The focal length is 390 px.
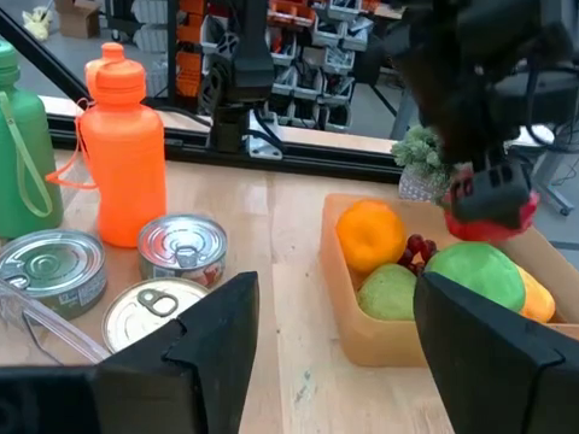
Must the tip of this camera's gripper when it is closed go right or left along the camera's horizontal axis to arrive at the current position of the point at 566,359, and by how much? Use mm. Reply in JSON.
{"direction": "right", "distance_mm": 30}

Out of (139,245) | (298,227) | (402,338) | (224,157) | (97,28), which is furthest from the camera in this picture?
(97,28)

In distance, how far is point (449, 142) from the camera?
0.340m

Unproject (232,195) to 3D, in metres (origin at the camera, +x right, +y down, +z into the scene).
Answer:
(-0.077, -0.029, 0.533)

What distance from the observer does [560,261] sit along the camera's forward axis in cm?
40.4

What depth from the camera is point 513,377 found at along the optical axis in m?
0.063

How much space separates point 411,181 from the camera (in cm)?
54.6

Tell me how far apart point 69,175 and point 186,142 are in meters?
0.170

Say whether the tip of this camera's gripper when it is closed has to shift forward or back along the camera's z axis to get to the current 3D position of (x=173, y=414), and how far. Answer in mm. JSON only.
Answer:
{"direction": "back", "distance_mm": 56}

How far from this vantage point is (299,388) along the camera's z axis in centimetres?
31.2

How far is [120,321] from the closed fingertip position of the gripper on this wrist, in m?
0.236

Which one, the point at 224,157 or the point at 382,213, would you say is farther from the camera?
the point at 224,157

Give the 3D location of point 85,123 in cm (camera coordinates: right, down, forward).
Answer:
(-17.8, -8.1, 34.4)

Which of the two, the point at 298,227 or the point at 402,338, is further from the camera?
the point at 298,227

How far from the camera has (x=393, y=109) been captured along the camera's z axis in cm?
352.8

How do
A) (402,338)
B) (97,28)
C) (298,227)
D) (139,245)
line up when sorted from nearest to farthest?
(402,338) < (139,245) < (298,227) < (97,28)

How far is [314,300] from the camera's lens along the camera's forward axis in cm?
39.4

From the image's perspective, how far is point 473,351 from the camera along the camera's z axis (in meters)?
0.075

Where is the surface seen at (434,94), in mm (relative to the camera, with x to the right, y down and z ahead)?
(118, -99, 314)

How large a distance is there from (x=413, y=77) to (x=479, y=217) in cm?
12.3

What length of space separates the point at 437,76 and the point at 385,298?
0.181m

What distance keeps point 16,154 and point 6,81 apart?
0.198 ft

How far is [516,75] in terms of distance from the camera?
0.312 metres

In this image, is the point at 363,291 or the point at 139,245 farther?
the point at 139,245

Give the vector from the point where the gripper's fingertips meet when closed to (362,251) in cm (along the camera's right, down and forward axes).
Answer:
(5.6, 1.3, 26.0)

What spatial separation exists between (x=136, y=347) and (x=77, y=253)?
327mm

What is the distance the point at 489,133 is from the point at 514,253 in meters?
0.206
